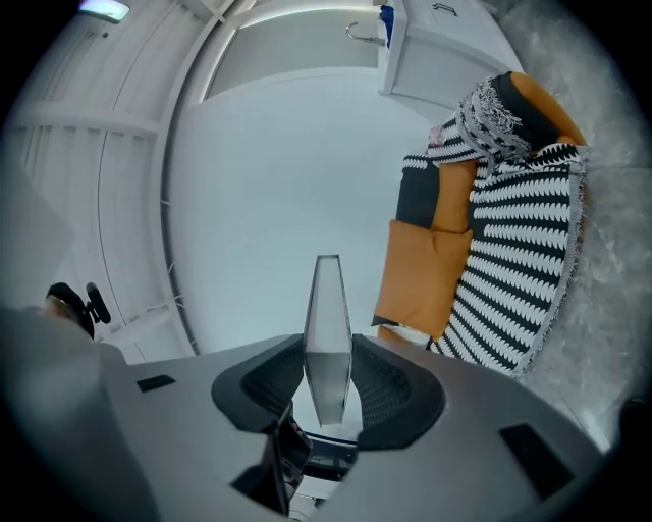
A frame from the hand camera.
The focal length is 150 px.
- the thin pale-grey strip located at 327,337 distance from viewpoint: 0.11 meters
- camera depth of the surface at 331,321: 0.12 meters
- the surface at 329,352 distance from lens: 0.10 meters
